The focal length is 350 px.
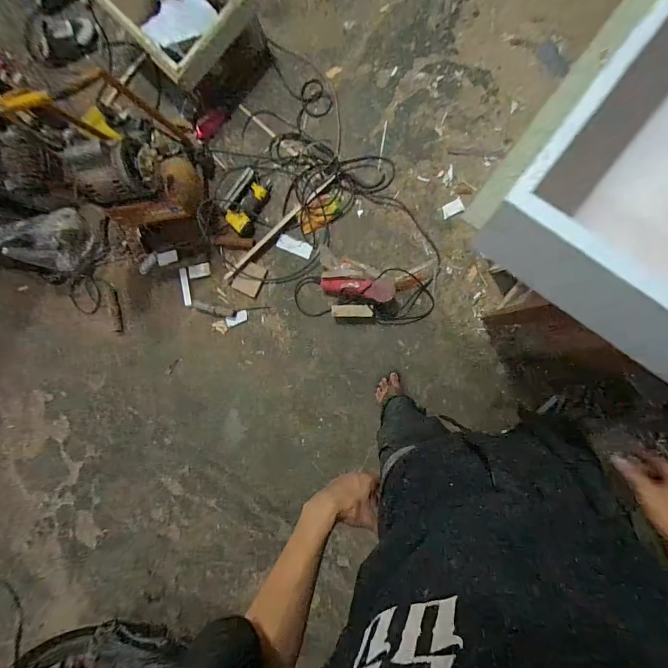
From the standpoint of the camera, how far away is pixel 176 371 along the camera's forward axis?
155.4 centimetres

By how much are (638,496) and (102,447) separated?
2.002 m

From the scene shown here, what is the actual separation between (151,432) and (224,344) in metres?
0.516

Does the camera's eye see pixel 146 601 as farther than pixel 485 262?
Yes

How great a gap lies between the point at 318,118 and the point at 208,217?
0.582 meters

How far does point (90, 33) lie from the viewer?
1.472 meters

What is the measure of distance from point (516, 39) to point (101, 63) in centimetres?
164.2

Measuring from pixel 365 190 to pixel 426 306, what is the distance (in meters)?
0.507

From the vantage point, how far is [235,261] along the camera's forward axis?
58.05 inches

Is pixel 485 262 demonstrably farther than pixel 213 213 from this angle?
No

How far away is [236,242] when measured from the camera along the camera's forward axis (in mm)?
1458

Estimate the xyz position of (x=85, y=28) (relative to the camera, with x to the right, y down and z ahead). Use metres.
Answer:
(-1.026, -1.263, 1.466)

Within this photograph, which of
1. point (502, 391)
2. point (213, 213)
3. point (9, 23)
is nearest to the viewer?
point (502, 391)

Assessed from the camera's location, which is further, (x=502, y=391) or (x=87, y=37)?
(x=87, y=37)

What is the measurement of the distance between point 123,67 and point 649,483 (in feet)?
6.962

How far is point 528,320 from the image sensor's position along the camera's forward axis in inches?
48.54

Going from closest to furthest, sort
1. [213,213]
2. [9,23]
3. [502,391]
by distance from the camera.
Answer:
[502,391] < [213,213] < [9,23]

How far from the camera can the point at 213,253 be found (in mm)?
1478

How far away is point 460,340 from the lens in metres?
1.339

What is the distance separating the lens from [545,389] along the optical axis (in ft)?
3.943

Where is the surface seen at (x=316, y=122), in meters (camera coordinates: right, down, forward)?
(-0.067, -0.823, 1.379)

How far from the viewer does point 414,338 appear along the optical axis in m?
1.366

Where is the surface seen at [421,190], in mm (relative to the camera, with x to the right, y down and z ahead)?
(333, -543, 1345)
